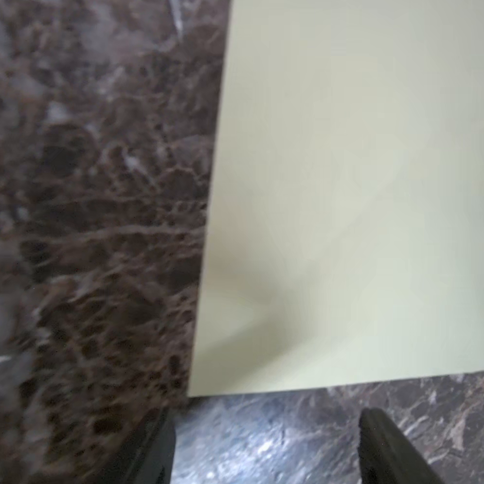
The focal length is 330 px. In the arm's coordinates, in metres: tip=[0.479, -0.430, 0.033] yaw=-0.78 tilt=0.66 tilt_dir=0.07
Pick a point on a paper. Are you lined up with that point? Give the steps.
Paper: pixel (380, 126)
Where the gripper would land, going straight down: (241, 399)
Error right in the picture ≈ 0.063 m
Error up in the picture ≈ 0.096 m
Picture right, in the arm's axes = (cos(yaw), sin(yaw)) = (cos(-0.78), sin(-0.78)) = (0.711, -0.703)
Picture up, in the arm's axes = (-sin(yaw), cos(yaw)) = (0.703, 0.711)
Move = error right × picture right + error up × picture up = 0.063 × (0.711, -0.703) + 0.096 × (0.703, 0.711) = (0.112, 0.024) m
Goal = tip + move = (0.479, -0.430) + (0.112, 0.024) = (0.591, -0.406) m
Distance to move = √(0.112² + 0.024²) = 0.115 m
Lined up (within 0.02 m)? 0.115 ≥ 0.02, so no
